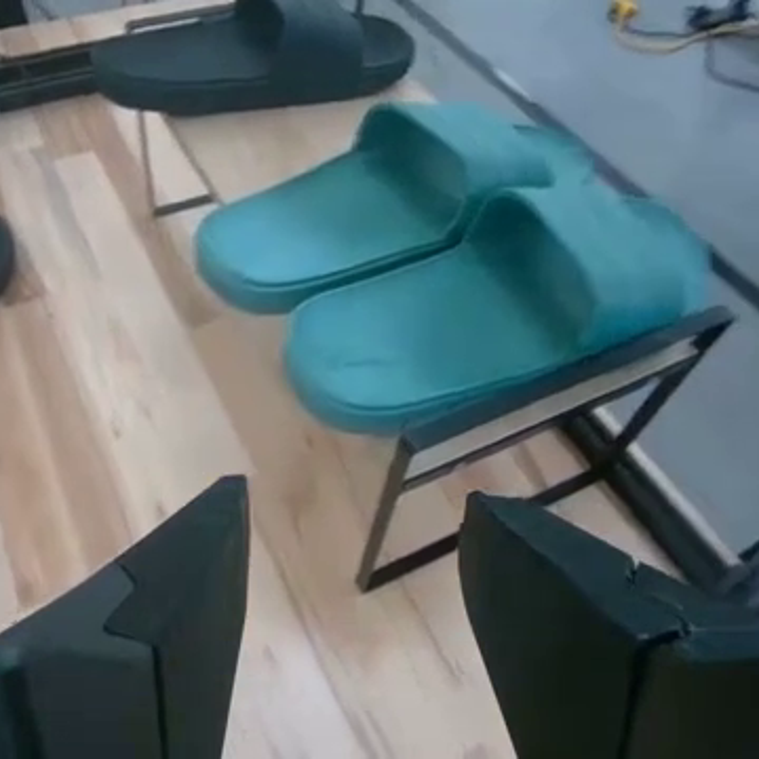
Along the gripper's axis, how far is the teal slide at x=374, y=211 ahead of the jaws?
319mm.
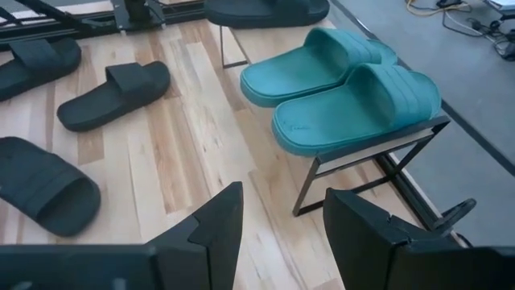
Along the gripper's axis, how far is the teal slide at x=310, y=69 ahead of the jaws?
317mm.
